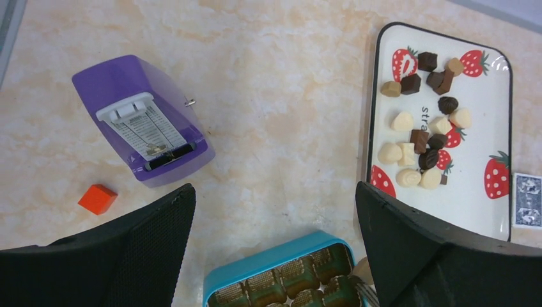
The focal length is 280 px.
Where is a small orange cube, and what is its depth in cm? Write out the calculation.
Position in the image: (96, 201)
Edges: (86, 191), (109, 206)
Span in the image = sqrt((109 - 86)^2 + (206 - 191)^2) = 27 px
Actual span ≈ 2.9 cm
Depth = focal length * actual span / span in the image = 280 * 2.9 / 27 = 30.1 cm
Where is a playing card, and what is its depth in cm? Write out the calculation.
Position in the image: (527, 183)
Edges: (527, 174), (527, 227)
Span in the image = 227 - 174 = 53 px
Actual span ≈ 8.6 cm
Depth = focal length * actual span / span in the image = 280 * 8.6 / 53 = 45.4 cm
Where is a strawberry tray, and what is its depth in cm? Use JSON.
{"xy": [469, 201], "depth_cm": 44.4}
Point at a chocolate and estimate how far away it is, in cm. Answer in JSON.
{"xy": [449, 103], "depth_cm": 43.5}
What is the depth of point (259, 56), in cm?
38.8
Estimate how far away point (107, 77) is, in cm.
16.0
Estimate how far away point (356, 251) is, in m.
0.396
